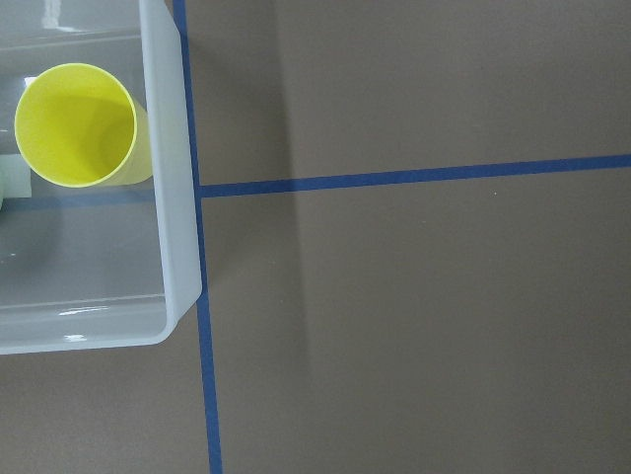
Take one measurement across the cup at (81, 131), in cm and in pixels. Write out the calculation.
Real span ≈ 8.1 cm
Endpoints: (77, 63), (86, 187)
Span in pixels = √((86 − 77)² + (187 − 63)²) = 124 px
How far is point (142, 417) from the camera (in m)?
0.370
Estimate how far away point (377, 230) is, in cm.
36.7
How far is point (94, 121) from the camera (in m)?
0.348
